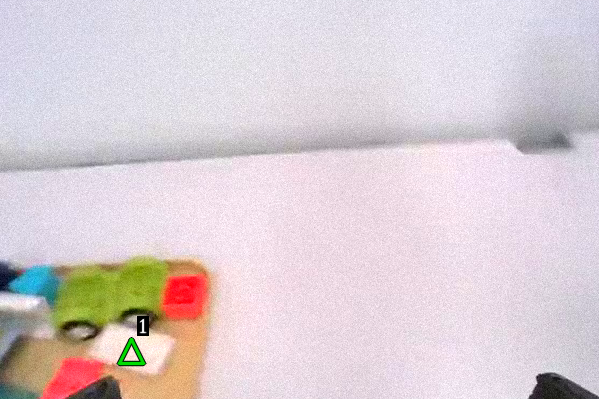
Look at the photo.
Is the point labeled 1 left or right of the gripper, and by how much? 160 millimetres left.
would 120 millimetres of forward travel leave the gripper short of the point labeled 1 Yes.
